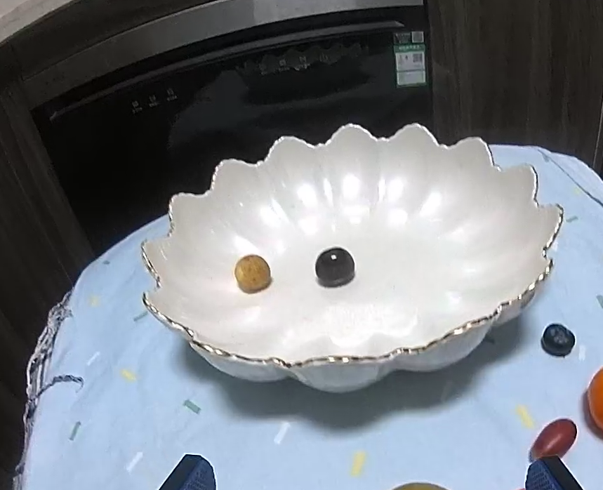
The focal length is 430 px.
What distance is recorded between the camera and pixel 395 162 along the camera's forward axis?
38.9 cm

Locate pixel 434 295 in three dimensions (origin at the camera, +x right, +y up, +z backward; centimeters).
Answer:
(9.1, -3.3, -28.5)

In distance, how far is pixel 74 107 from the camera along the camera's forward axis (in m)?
0.567

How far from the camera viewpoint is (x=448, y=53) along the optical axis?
561mm

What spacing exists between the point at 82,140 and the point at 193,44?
0.220 m

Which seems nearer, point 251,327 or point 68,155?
point 251,327

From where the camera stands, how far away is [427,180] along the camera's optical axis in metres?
0.370

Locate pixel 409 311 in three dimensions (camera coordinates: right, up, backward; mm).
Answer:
(72, -43, -277)

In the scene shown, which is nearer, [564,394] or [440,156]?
[564,394]

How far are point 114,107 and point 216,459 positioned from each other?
0.537m

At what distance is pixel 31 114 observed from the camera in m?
0.560

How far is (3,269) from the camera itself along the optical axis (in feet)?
1.678

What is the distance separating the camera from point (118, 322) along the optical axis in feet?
1.125

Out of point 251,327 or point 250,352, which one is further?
point 251,327

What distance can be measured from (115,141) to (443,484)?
2.047 feet

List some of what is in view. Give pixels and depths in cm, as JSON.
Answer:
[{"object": "oven", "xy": [249, 76], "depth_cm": 57.5}, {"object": "red grape", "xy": [552, 435], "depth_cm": 17.4}, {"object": "blueberry", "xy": [558, 339], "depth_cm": 22.5}, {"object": "white scalloped bowl", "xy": [446, 230], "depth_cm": 34.2}, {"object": "small tan fruit", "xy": [253, 272], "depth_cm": 31.9}, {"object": "dark round fruit", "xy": [333, 267], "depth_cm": 30.5}]

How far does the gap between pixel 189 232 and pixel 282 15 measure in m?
0.359

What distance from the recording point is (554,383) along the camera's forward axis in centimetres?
21.1
